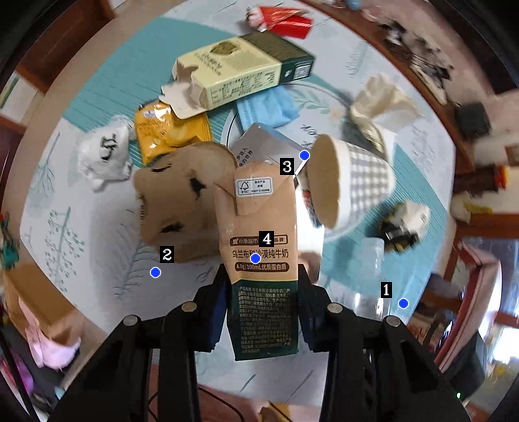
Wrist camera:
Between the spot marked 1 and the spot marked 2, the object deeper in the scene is the spot marked 1.
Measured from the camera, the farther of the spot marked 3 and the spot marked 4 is the spot marked 3.
